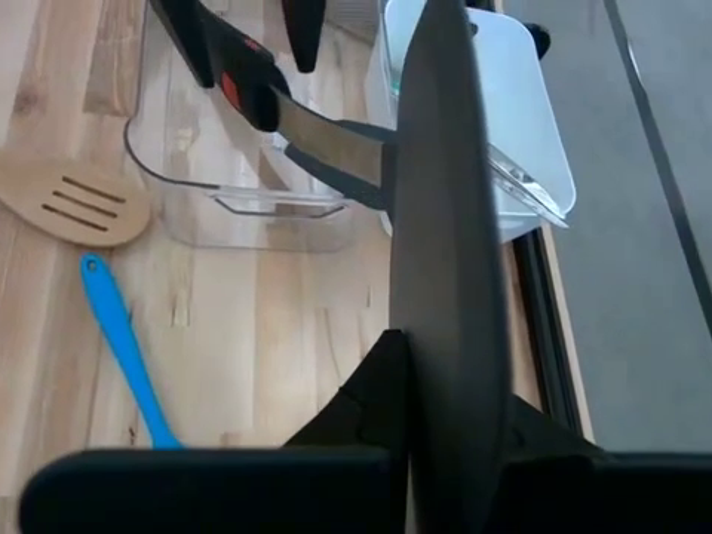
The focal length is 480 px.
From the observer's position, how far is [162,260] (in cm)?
34.2

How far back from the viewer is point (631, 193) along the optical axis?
72.61 inches

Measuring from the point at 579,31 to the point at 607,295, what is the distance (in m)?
1.273

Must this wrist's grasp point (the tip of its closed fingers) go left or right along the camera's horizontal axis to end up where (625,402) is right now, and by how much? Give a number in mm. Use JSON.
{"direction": "right", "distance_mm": 833}

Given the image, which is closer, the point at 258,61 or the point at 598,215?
the point at 258,61

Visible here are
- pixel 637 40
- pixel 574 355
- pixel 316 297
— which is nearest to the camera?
pixel 316 297

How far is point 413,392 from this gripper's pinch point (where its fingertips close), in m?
0.026

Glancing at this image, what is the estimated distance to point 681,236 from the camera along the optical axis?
1.840 meters

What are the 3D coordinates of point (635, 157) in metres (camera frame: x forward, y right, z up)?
(1.931, 1.142, 0.445)

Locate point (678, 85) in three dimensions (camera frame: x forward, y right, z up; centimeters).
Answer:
(220.8, 151.3, 85.3)

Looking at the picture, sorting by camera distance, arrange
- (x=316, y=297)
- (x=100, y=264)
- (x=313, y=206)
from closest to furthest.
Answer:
1. (x=313, y=206)
2. (x=100, y=264)
3. (x=316, y=297)

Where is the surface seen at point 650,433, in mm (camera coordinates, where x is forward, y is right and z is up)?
(1468, 918, -520)

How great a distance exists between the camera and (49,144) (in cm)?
34.9

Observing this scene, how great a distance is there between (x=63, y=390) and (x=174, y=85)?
0.811 feet

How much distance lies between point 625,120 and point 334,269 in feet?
6.825

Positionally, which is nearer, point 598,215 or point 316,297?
point 316,297

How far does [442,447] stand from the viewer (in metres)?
0.070

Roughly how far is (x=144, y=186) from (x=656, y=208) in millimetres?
2013

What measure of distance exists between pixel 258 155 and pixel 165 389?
0.194m

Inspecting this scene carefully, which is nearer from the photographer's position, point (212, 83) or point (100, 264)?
point (212, 83)

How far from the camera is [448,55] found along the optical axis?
7.1 centimetres

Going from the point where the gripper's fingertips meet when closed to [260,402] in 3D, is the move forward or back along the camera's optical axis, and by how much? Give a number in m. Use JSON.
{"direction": "forward", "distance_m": 0.218}

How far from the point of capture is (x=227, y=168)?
1.254 ft

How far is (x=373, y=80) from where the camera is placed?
0.419m

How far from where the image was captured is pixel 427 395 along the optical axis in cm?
8.1

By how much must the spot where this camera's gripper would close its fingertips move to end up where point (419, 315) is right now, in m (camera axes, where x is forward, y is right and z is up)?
(-0.021, -0.002, 0.010)

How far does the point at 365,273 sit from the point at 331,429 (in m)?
0.322
